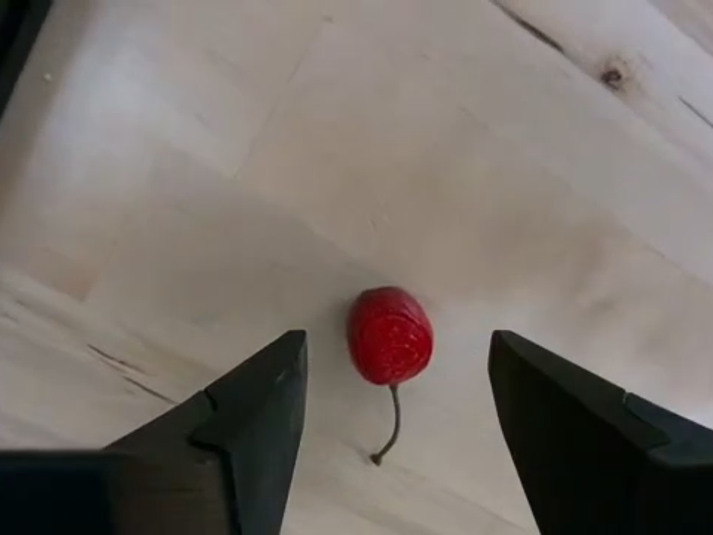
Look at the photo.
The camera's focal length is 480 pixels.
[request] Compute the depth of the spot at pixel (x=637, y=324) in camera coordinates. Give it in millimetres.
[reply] 134 millimetres
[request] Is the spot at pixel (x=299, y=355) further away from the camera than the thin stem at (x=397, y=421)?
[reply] No
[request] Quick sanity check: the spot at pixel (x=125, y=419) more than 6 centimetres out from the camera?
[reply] Yes
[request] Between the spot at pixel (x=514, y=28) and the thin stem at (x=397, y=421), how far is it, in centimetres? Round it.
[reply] 11 centimetres
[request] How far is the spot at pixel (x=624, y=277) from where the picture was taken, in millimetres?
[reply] 130 millimetres
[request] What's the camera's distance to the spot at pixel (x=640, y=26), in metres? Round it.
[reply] 0.11 metres
